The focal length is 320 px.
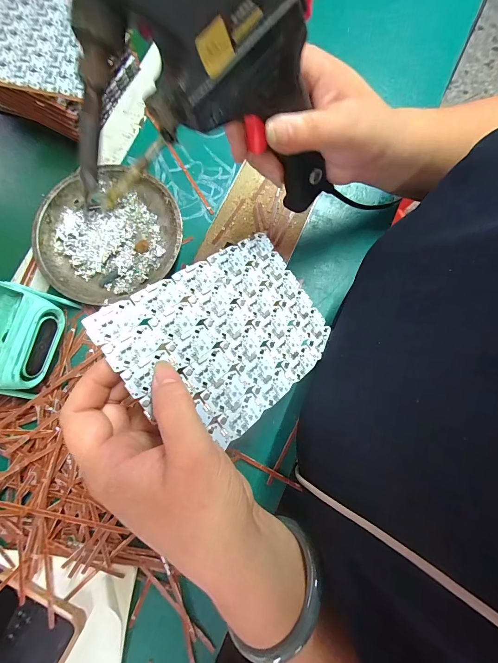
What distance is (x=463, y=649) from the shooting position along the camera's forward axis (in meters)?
0.120

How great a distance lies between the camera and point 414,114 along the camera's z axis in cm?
23.6

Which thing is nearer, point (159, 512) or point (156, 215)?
point (159, 512)

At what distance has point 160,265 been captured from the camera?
32.5cm

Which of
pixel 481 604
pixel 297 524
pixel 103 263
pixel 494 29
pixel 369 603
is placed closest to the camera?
pixel 481 604

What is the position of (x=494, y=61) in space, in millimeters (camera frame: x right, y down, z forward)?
(1047, -1156, 1347)

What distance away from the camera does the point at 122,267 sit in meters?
0.320

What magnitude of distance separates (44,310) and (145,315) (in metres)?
0.147

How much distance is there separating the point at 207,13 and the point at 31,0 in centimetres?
33.8

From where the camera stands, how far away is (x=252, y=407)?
0.202 metres

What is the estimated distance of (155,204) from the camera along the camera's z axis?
333 mm

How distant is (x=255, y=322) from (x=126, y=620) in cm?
27.7

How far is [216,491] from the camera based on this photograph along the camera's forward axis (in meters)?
0.147

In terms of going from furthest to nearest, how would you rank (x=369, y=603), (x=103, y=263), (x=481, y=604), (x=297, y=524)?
(x=103, y=263) > (x=297, y=524) > (x=369, y=603) > (x=481, y=604)

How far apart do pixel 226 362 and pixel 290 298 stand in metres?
0.075

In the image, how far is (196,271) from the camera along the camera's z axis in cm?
21.2

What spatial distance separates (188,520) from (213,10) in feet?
0.717

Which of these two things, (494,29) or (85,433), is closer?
(85,433)

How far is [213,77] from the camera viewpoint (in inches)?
5.70

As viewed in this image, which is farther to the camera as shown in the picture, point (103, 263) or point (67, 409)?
point (103, 263)

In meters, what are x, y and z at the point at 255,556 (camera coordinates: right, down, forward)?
(0.003, 0.113, 0.159)

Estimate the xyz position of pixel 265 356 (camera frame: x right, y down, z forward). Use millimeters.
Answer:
(12, 17, 217)

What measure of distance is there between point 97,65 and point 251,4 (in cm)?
7.5
